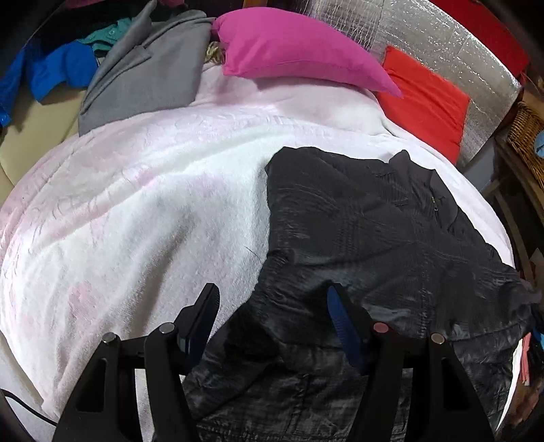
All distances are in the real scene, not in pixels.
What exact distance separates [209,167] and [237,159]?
3.7 cm

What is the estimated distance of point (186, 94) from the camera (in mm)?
317

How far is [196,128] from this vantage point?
0.270 meters

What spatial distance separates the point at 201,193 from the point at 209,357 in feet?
0.501

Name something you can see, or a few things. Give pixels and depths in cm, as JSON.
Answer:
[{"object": "white blanket", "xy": [143, 211], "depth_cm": 17.6}, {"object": "black jacket", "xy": [367, 238], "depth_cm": 15.4}]

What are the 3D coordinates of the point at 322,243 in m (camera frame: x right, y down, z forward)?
(0.034, 0.007, 0.140)

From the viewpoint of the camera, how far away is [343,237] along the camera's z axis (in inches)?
5.83

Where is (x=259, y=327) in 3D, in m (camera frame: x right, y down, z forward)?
(-0.007, 0.055, 0.113)

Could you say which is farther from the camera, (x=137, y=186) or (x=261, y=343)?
(x=137, y=186)

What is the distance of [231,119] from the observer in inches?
11.78

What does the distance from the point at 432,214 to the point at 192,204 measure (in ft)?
1.025

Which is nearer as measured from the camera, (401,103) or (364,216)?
(364,216)

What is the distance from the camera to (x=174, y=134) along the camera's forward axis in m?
0.256

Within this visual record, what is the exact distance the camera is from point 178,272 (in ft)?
0.509

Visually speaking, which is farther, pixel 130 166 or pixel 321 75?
pixel 321 75

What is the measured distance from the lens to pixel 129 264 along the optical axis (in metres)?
0.147

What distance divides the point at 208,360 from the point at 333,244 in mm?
113

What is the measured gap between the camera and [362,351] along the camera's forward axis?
64 mm
